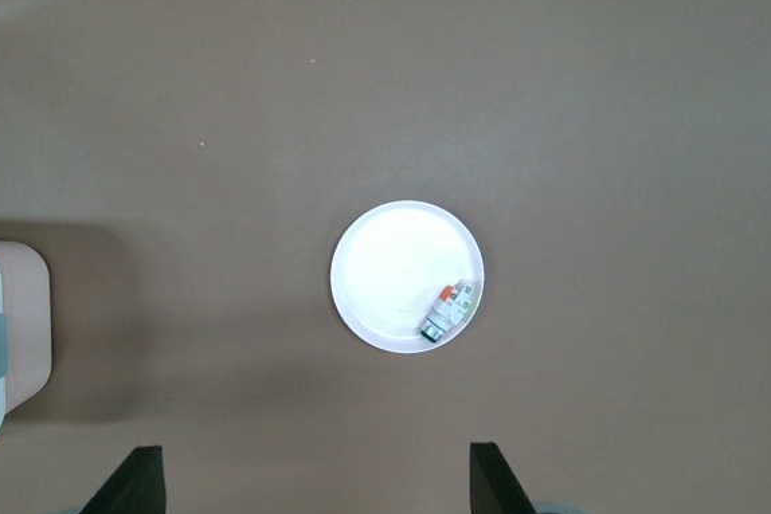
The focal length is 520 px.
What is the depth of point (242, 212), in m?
0.640
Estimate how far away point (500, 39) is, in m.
0.619
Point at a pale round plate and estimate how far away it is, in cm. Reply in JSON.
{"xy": [406, 250], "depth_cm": 63.7}
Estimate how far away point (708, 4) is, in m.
0.612
